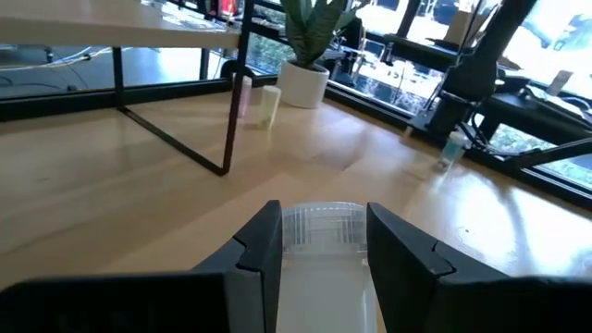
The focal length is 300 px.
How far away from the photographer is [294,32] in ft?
1.795

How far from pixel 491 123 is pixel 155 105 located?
940mm

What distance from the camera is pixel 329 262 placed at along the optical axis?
9.5cm

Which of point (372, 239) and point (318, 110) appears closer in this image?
point (372, 239)

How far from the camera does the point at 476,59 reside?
0.509 meters

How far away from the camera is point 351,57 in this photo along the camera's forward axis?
2233 mm

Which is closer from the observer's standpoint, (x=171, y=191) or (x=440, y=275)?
(x=440, y=275)

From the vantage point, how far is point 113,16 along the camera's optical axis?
196 millimetres

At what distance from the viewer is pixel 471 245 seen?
1.087 ft

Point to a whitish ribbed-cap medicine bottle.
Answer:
[323, 227]

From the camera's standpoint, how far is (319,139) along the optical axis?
1.593 ft

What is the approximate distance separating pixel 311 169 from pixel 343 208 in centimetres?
29.1

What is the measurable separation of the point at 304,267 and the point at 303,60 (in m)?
0.540

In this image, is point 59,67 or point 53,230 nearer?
point 53,230

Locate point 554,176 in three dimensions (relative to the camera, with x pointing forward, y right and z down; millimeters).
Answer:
(544, 470, 12)

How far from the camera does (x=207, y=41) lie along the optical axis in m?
0.231

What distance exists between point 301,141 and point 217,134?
12.5 cm

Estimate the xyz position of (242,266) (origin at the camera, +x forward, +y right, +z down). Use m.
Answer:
(0.064, -0.012, 0.021)
